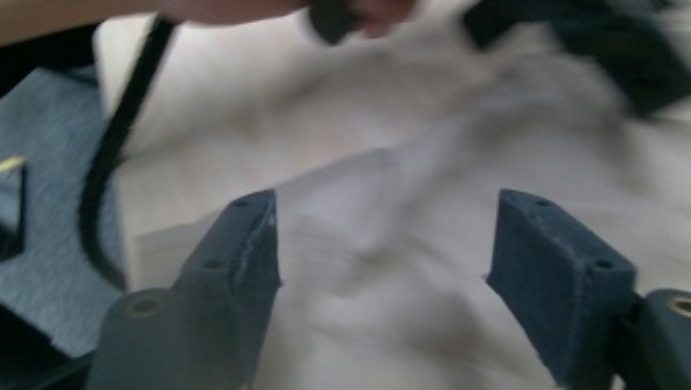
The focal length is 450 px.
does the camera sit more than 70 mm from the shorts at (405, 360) yes
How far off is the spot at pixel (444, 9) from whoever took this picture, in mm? 236 mm
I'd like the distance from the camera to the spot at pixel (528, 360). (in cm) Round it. 14 cm
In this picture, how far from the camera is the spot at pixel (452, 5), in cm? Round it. 24 cm
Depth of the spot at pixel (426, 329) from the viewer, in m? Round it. 0.15 m
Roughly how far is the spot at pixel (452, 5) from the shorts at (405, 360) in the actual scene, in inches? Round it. 7 in
